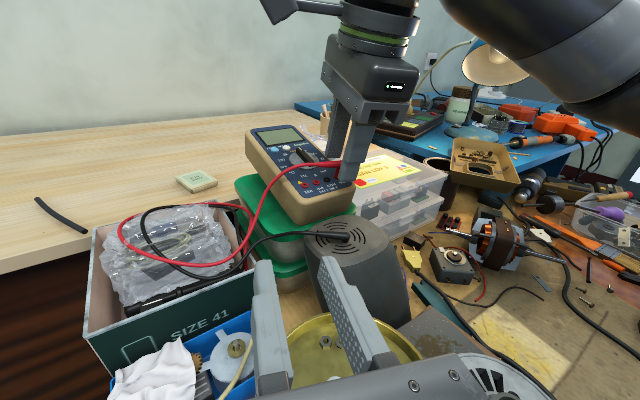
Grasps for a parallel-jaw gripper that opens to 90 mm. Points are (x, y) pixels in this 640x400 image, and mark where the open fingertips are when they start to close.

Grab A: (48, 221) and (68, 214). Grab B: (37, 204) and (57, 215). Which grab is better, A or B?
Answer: A

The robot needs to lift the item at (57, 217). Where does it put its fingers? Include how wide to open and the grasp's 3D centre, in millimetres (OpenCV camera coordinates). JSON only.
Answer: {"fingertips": [[43, 221], [68, 212]], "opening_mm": 29, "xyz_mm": [-387, 25, 384]}

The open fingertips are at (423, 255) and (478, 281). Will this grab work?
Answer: Yes

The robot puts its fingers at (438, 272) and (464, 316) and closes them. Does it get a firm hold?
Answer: No

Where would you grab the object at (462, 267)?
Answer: [[422, 257], [478, 279]]

